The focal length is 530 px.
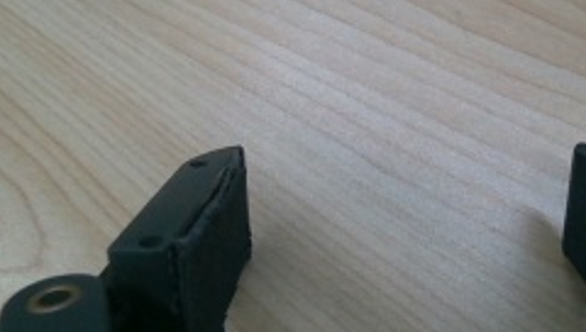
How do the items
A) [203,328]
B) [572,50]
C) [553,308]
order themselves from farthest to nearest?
1. [572,50]
2. [553,308]
3. [203,328]

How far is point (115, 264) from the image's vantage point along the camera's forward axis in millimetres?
67

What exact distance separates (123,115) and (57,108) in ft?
0.05

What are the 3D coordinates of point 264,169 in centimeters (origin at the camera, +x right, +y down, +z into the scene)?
(-0.6, 0.1, 11.6)

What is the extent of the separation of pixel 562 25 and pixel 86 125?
11.7 centimetres

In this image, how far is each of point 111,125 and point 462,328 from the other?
8.7 cm

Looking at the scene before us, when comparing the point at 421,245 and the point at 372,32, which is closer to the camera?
the point at 421,245

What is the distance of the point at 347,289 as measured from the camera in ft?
0.34

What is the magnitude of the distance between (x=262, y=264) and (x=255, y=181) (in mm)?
18

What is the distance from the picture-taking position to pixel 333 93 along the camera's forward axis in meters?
0.12

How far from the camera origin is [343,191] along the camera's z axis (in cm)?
11.2

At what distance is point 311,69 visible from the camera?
0.13m

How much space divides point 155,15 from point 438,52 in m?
0.07

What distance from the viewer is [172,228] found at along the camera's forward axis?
70 millimetres

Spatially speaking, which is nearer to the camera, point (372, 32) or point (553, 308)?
point (553, 308)

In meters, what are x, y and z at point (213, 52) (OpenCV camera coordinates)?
(-0.019, -0.028, 0.133)

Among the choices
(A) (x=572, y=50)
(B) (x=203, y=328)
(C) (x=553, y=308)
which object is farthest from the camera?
(A) (x=572, y=50)

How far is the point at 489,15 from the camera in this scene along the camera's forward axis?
0.13 meters

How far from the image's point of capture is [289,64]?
0.13 m

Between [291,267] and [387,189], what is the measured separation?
0.03m

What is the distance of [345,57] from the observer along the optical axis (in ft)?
0.42

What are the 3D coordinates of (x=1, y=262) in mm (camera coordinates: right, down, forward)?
(-57, 19, 114)

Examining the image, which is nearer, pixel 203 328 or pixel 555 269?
pixel 203 328
